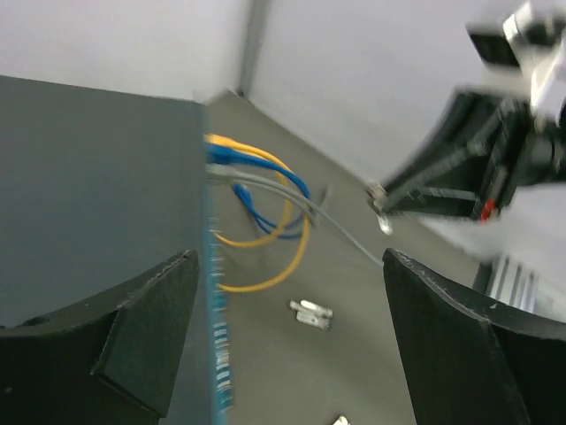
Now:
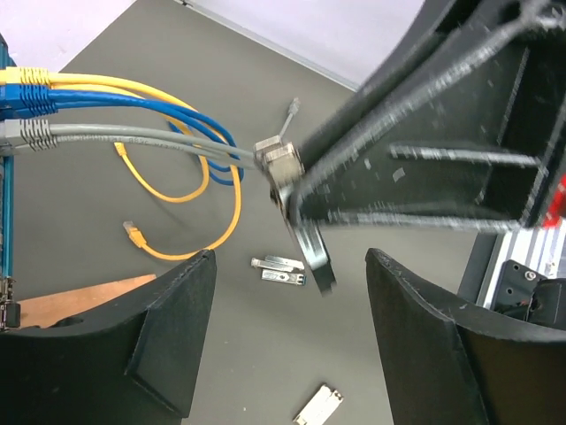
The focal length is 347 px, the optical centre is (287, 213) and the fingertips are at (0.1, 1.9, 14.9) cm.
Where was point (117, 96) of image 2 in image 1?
[258, 159]
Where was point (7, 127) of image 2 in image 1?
[214, 168]
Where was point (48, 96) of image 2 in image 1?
[233, 154]
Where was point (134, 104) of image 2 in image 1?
[266, 165]
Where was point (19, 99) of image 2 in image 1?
[220, 153]
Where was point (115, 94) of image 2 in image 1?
[258, 158]
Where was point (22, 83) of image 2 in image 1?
[222, 145]
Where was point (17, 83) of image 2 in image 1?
[220, 144]
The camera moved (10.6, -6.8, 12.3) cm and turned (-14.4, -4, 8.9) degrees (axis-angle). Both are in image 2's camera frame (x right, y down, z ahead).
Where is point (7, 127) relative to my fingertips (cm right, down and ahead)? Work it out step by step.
Match in image 1: (214, 168)
Lens distortion: small
With the camera's turn undone = (214, 168) rotated by (14.4, 4, -8.9) degrees = (222, 87)
Parallax in x = 222 - 7 = 215 px
Pixels from centre = 222 - 287 = -65 px
Depth = (focal length * move right - pixels from centre * move ahead) / parallax = (347 * 10.6 - (-65) * 12.3) / 215 = (3678.2 - (-799.5)) / 215 = 4477.7 / 215 = 20.8 cm
Right of the camera ≈ -17.1 cm
Down from the camera ≈ -5.2 cm
From the fingertips = (right, down, depth) - fingertips = (-17.1, -5.2, 20.8) - (0.1, 1.9, 14.9) = (-17.2, -7.1, 5.9) cm
Between the fingers? no
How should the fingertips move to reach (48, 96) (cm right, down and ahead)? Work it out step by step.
Match in image 1: (233, 154)
Lens distortion: small
With the camera's turn undone = (233, 154) rotated by (14.4, 4, -8.9) degrees = (238, 68)
Parallax in x = 238 - 48 = 190 px
Pixels from centre = 238 - 287 = -49 px
Depth = (focal length * move right - pixels from centre * move ahead) / parallax = (347 * 10.6 - (-49) * 12.3) / 190 = (3678.2 - (-602.7)) / 190 = 4280.9 / 190 = 22.5 cm
Right of the camera ≈ -15.8 cm
Down from the camera ≈ -7.6 cm
From the fingertips = (right, down, depth) - fingertips = (-15.8, -7.6, 22.5) - (0.1, 1.9, 14.9) = (-15.9, -9.5, 7.6) cm
Between the fingers? no
